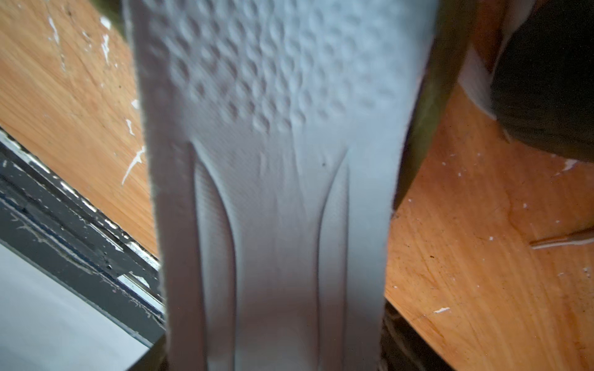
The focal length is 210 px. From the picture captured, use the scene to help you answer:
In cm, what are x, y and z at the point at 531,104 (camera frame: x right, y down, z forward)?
(9.8, -2.9, 8.4)

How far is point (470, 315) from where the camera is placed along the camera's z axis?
177 mm

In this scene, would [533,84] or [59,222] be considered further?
[59,222]

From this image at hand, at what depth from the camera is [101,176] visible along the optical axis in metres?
0.160

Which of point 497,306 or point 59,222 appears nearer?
point 497,306

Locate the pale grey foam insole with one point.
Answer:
[273,192]

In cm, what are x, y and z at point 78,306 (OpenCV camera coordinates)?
(-24.6, 13.6, 24.1)

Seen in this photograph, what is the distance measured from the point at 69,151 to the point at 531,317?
1.252 feet

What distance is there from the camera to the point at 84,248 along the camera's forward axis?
20.3 centimetres

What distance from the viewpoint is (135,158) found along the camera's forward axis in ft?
0.492

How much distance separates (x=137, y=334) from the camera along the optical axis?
25.2 centimetres

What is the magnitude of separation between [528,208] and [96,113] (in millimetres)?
287

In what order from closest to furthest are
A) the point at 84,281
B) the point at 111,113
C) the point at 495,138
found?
the point at 495,138, the point at 111,113, the point at 84,281

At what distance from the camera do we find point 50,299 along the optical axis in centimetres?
24.1

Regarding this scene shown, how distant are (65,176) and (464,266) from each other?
315 mm

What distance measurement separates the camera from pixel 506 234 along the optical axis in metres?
0.142

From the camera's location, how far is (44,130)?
149mm

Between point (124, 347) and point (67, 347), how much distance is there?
0.319 feet
